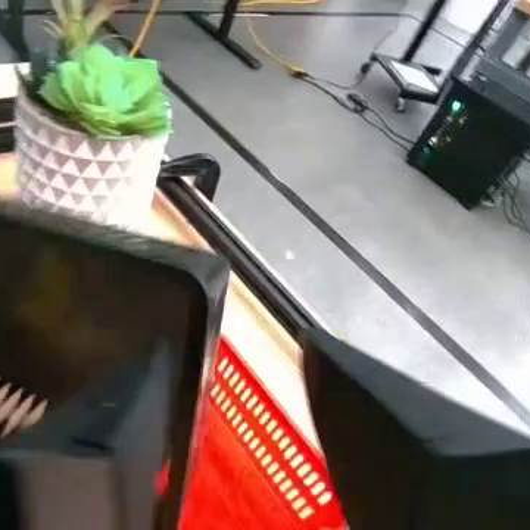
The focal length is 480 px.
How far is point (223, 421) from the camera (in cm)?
36.8
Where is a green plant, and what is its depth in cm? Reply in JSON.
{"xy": [94, 86], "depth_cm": 36.4}
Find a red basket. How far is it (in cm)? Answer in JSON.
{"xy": [259, 483], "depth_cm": 34.5}
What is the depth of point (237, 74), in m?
2.901
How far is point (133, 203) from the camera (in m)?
0.435
